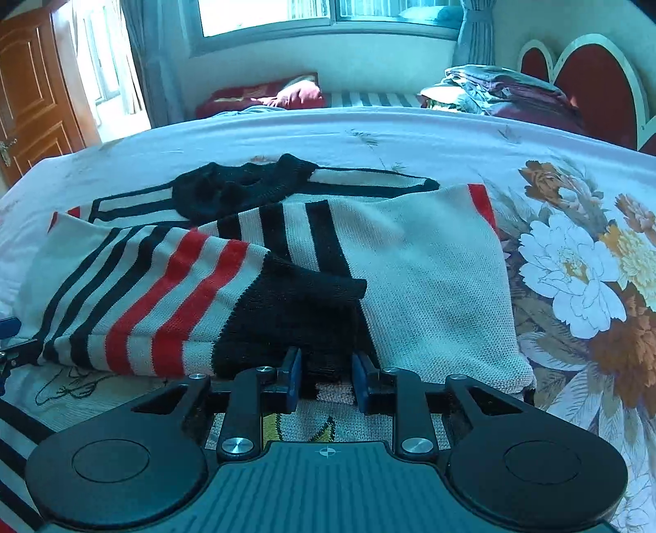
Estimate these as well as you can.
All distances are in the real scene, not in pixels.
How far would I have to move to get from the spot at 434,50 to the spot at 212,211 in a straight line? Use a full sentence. In the real scene, the spot at 434,50 and the spot at 212,211 are separated by 183.2 centimetres, point to point.
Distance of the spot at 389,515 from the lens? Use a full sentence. The spot at 389,515 has a depth from the camera of 3.8 centimetres.
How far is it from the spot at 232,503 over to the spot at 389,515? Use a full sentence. Measured point to point, the spot at 232,503 and the spot at 389,515 are 2.6 centimetres apart.
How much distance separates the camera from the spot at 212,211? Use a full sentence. Looking through the camera, the spot at 212,211 is about 26.8 centimetres away.
